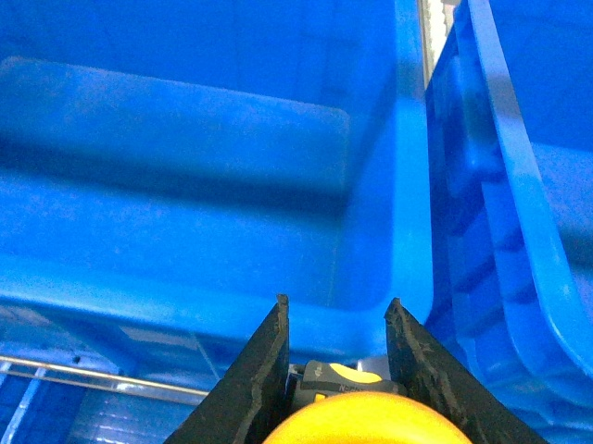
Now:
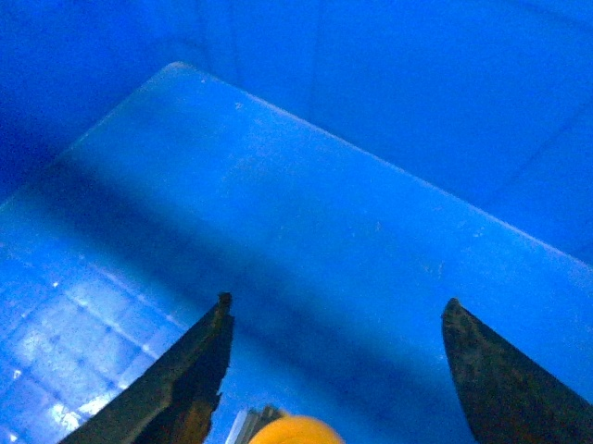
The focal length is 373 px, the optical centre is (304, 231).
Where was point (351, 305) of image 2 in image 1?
[168, 155]
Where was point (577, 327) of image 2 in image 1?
[297, 133]
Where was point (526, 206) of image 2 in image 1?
[253, 79]
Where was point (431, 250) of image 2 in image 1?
[210, 118]
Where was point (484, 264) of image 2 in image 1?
[242, 117]
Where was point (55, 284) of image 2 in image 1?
out of view
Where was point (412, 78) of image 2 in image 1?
[157, 18]
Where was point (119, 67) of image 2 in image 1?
out of view
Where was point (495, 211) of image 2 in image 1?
[243, 91]
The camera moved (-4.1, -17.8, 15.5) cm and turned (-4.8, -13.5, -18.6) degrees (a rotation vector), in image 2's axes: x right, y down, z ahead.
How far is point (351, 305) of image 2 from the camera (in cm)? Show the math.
In image 1: (168, 155)
Lens distortion: small
With the camera's turn undone = (168, 155) rotated by (4.8, 13.5, 18.6) degrees = (293, 102)
Shift in y = 102 - 305 = -203 px
Pixels from centre = 102 - 231 = -129 px
Depth = (focal length * move down - pixels from centre * move ahead) / shift = (373 * (-17.8) - (-129) * 15.5) / (-203) = (-6639.4 - (-1999.5)) / (-203) = -4639.9 / (-203) = 22.9 cm
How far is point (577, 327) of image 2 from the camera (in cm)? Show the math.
In image 1: (297, 133)
Lens distortion: small
With the camera's turn undone = (297, 133) rotated by (4.8, 13.5, 18.6) degrees = (425, 113)
Shift in y = 113 - 327 = -214 px
Pixels from centre = 113 - 231 = -118 px
Depth = (focal length * move down - pixels from centre * move ahead) / shift = (373 * (-17.8) - (-118) * 15.5) / (-214) = (-6639.4 - (-1829)) / (-214) = -4810.4 / (-214) = 22.5 cm
